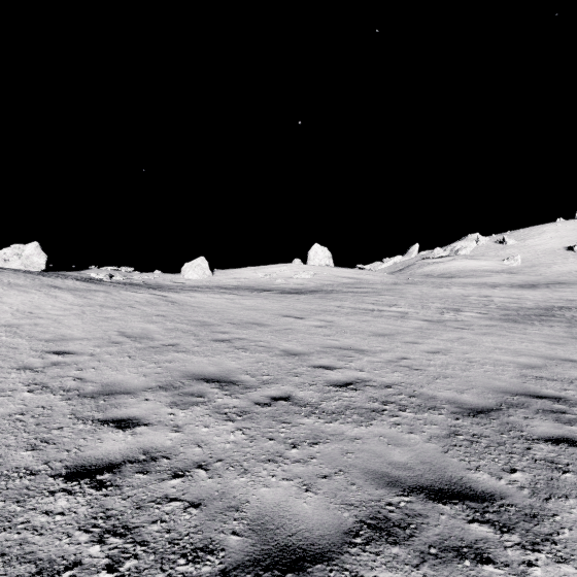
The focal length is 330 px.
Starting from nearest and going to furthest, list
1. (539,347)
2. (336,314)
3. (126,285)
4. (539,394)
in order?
(539,394)
(539,347)
(336,314)
(126,285)

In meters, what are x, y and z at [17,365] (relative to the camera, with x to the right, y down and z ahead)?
(-5.26, 1.49, 6.54)

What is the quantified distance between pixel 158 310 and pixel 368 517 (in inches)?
475

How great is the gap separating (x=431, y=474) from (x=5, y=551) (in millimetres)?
3705

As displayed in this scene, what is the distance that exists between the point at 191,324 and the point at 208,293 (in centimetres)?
899

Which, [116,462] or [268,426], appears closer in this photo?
[116,462]

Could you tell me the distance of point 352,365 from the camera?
7570 millimetres

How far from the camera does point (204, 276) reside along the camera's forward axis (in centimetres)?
3629

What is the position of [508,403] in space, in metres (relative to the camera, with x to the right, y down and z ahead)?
(3.78, 1.98, 5.64)

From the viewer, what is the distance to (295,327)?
11773mm

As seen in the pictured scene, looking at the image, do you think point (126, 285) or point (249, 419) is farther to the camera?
point (126, 285)

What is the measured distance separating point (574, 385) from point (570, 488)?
14.9ft

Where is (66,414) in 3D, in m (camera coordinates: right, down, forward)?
(-3.05, 1.74, 4.64)

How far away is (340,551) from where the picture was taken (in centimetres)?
252

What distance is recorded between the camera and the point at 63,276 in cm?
1872

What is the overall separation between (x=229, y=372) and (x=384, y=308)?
40.7 feet

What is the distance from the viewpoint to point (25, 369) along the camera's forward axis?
6335 mm

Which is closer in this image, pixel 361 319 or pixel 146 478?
pixel 146 478

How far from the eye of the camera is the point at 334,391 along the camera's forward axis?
5947 millimetres

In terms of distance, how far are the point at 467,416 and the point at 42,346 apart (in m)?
8.91

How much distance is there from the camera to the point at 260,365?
23.7 ft

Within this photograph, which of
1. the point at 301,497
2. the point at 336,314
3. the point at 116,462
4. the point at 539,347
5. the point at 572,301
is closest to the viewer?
the point at 301,497

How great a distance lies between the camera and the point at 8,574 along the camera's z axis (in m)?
2.31
